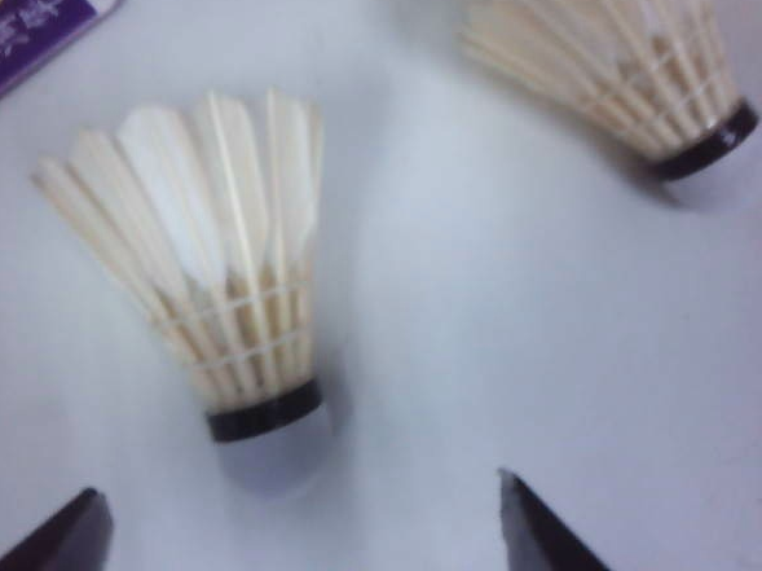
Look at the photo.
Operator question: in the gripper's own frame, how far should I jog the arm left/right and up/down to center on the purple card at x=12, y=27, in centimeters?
left 9.2, up 5.6

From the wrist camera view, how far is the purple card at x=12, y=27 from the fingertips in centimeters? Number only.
15.9

